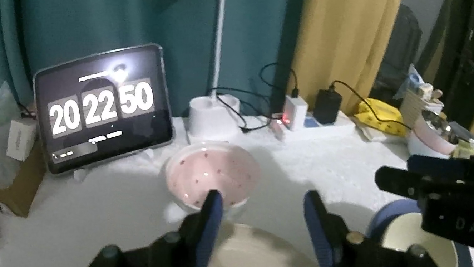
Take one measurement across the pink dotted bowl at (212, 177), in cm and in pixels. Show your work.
Real size ≈ 12.1 cm
Edge pixels: (164, 176), (259, 175)
Size in pixels = sqrt((259 - 164)^2 + (176 - 175)^2) = 95 px
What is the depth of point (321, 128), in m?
0.45
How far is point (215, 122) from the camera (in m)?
0.38
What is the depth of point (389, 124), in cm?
45.8
